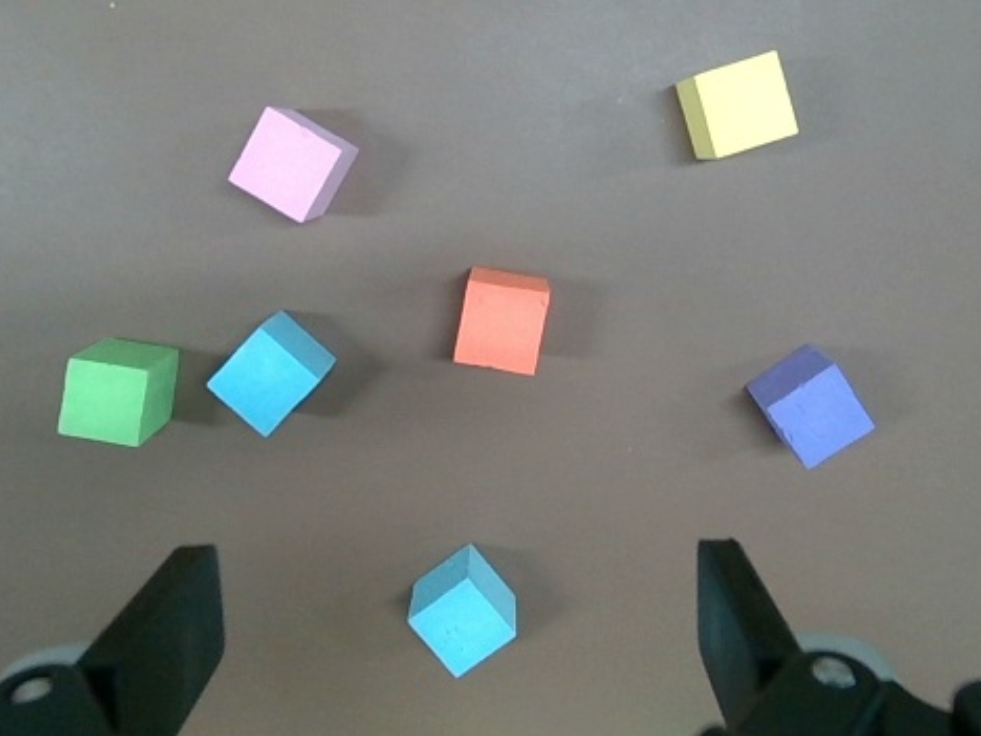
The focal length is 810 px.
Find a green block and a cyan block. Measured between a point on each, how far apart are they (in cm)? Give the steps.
Green block: at (120, 380), depth: about 58.3 cm
Cyan block: at (279, 368), depth: about 58.4 cm
Offset across the image: about 11.6 cm
Depth offset = 58.4 - 58.3 = 0.1 cm
Distance = sqrt(offset across the image^2 + depth offset^2) = sqrt(11.6^2 + 0.1^2) = 11.6 cm
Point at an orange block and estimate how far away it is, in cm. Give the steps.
Location: (506, 305)
Edges: (461, 313), (543, 328)
Size in pixels = sqrt((543 - 461)^2 + (328 - 313)^2) = 83 px
Physical size: about 6.0 cm
Depth = focal length * physical size / size in pixels = 810 * 6.0 / 83 = 58.6 cm
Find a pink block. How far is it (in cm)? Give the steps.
Location: (292, 164)
Edges: (268, 205), (316, 123)
Size in pixels = sqrt((316 - 268)^2 + (205 - 123)^2) = 95 px
Physical size: about 6.6 cm
Depth = focal length * physical size / size in pixels = 810 * 6.6 / 95 = 56.3 cm
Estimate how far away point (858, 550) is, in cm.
66.8
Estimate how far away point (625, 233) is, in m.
0.631
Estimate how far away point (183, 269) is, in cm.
63.5
